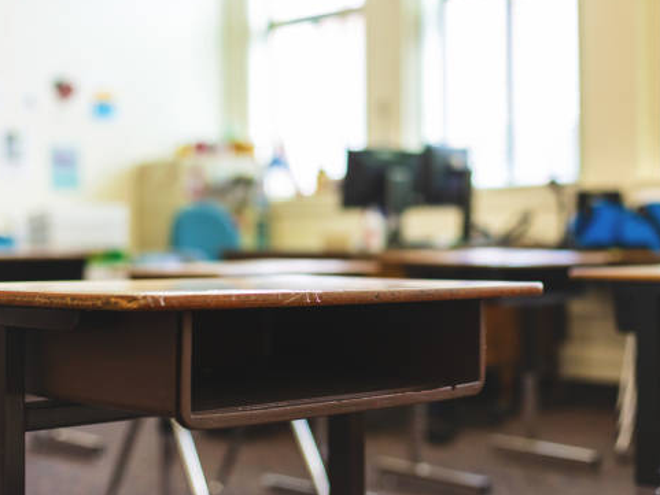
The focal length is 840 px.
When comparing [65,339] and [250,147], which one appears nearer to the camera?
[65,339]

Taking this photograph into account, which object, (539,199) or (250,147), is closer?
(539,199)

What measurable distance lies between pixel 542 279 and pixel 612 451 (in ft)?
2.69

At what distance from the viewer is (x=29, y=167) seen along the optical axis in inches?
205

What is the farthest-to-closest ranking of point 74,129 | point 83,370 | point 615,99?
point 74,129, point 615,99, point 83,370

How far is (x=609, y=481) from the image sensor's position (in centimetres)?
277

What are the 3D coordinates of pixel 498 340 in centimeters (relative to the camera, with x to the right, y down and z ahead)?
(77, 43, 384)

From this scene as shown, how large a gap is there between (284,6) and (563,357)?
331 cm

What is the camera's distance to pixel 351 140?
5.72 meters

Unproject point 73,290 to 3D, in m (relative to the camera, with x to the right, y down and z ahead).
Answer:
(-0.31, 0.05, 1.02)

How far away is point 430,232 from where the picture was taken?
5.02m

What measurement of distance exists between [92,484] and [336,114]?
360cm

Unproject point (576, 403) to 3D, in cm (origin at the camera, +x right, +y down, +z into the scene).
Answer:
(124, 78, 420)

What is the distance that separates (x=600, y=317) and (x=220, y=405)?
11.7ft

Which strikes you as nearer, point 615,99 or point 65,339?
point 65,339

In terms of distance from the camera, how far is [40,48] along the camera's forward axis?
5.25m

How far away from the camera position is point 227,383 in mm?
1206

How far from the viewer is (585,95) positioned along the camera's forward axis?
4439mm

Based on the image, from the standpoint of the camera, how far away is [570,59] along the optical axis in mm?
4602

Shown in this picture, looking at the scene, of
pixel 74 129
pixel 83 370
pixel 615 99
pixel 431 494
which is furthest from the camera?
pixel 74 129

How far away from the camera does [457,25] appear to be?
17.1 feet

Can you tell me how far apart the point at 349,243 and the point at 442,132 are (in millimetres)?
1241

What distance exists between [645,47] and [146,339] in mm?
3934
